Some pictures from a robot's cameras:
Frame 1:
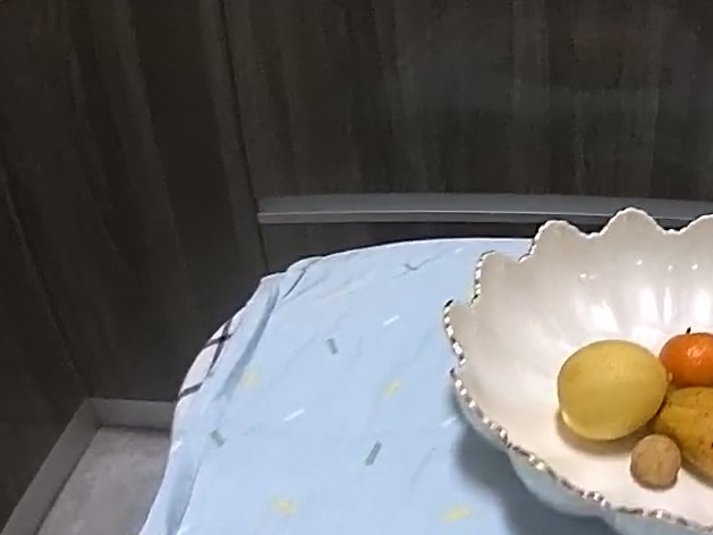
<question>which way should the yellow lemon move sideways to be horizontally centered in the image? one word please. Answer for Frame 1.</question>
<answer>left</answer>
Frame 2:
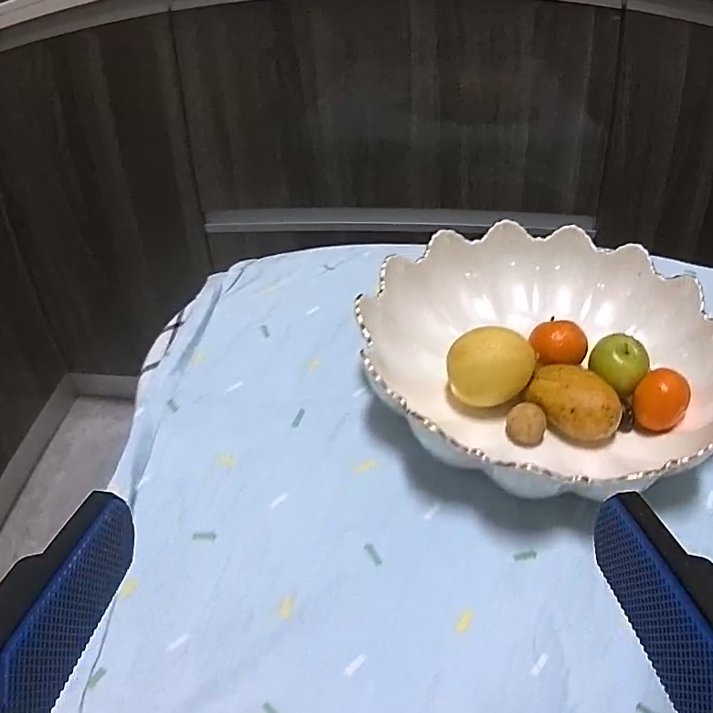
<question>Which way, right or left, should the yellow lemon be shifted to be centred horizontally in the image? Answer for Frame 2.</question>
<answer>left</answer>
